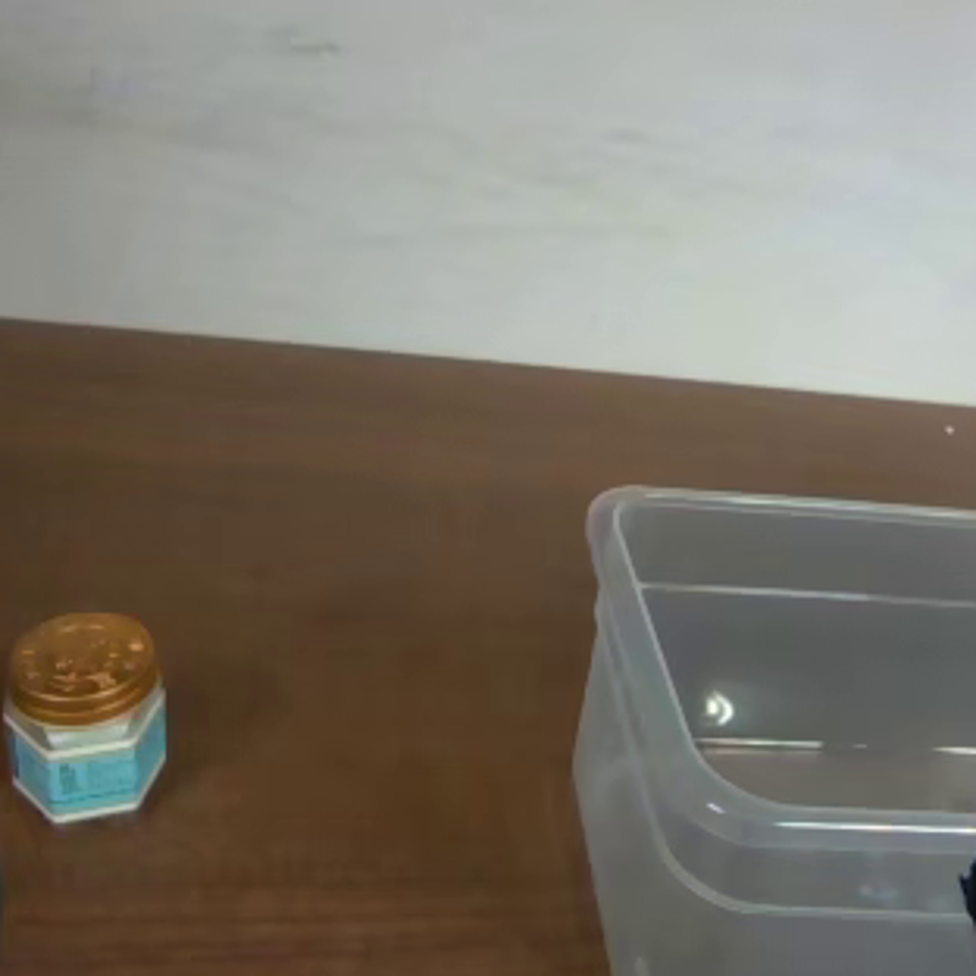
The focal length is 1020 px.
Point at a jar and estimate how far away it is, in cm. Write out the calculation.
Location: (86, 692)
Edge pixels: (84, 614), (84, 818)
Apparent size = 818 - 614 = 204 px
Real size ≈ 5.8 cm
Distance = focal length * real size / apparent size = 1020 * 5.8 / 204 = 29.0 cm
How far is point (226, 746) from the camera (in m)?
0.331
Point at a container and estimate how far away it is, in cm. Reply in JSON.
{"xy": [861, 658], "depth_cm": 35.0}
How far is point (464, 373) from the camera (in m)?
0.617
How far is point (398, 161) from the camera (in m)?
0.575
